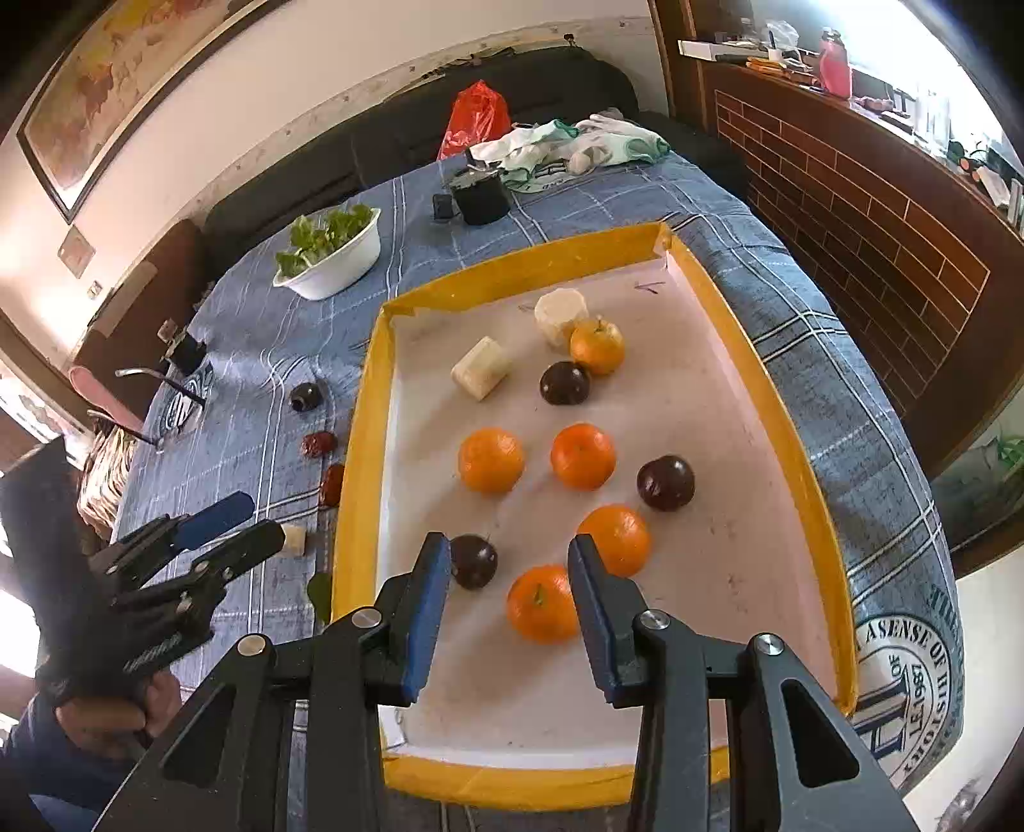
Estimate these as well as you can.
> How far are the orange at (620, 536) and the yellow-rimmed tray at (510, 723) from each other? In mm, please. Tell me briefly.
About 109 mm.
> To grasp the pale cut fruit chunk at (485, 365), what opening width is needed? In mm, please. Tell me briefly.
Best guess: 36 mm.
